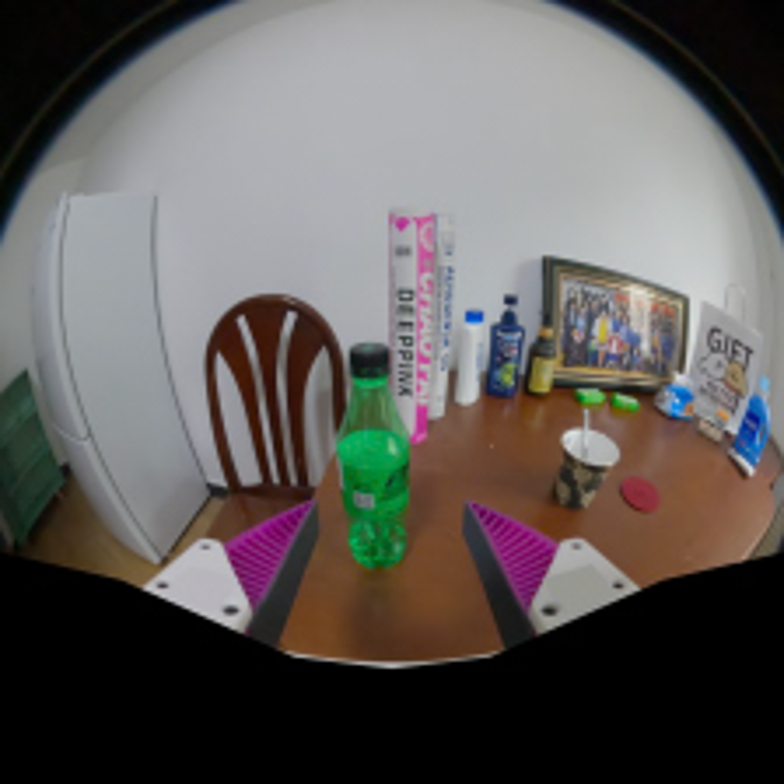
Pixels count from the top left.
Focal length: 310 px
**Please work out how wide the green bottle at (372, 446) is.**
5.7 cm.

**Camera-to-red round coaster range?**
37.1 cm.

